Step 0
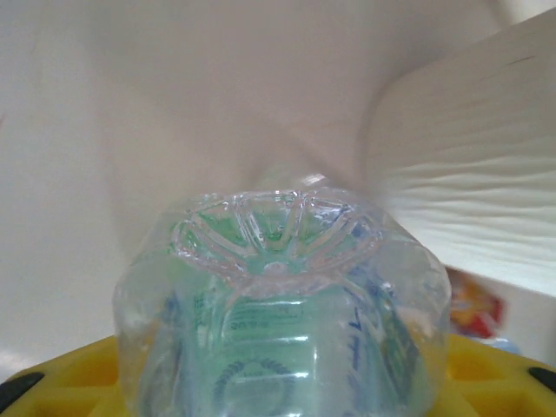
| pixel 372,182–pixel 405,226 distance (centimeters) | 5.5 |
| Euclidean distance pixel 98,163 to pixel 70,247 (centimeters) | 6.1 |
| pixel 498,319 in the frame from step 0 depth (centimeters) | 39.1 |
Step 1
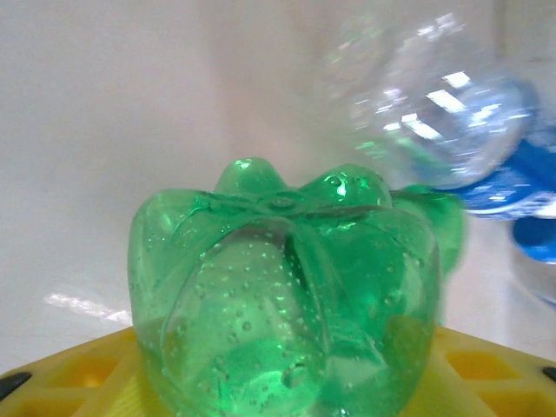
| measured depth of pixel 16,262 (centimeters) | 13.5 |
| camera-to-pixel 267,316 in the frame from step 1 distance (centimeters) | 6.0 |
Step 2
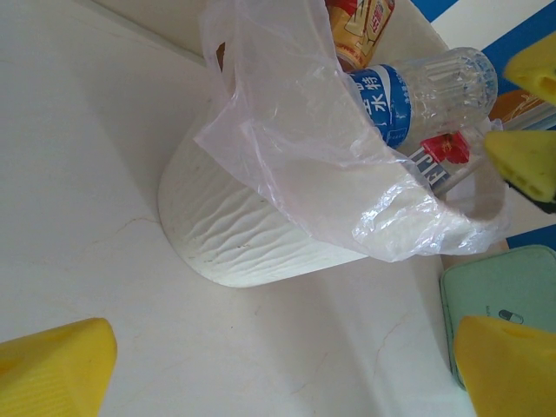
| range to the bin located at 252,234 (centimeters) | 30.4 |
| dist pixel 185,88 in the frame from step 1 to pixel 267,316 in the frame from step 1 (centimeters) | 11.8 |
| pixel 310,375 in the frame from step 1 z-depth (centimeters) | 6.0 |
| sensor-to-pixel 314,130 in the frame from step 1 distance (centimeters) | 17.2 |
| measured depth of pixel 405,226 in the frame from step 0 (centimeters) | 33.0 |
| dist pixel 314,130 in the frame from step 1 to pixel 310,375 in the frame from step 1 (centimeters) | 13.2 |
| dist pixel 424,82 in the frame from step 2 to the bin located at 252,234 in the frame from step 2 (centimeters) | 18.2 |
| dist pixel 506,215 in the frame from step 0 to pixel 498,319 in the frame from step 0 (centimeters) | 22.4 |
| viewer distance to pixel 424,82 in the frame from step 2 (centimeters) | 24.5 |
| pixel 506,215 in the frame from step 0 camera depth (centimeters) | 23.2 |
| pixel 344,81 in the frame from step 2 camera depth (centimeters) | 17.9 |
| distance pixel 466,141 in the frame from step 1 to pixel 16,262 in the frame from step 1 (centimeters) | 18.5 |
